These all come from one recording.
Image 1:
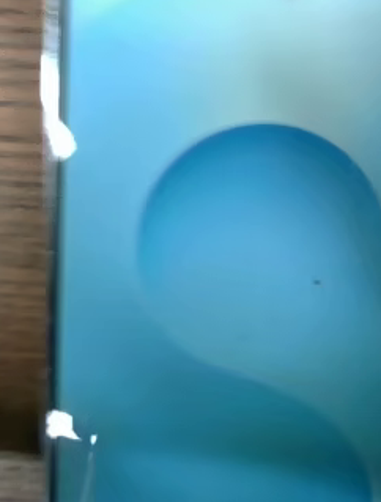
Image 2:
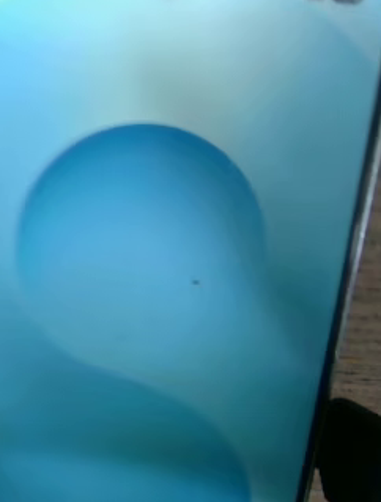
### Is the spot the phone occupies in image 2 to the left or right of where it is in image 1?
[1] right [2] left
[2] left

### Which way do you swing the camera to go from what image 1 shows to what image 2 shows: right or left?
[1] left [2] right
[2] right

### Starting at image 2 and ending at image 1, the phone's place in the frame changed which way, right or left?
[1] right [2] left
[1] right

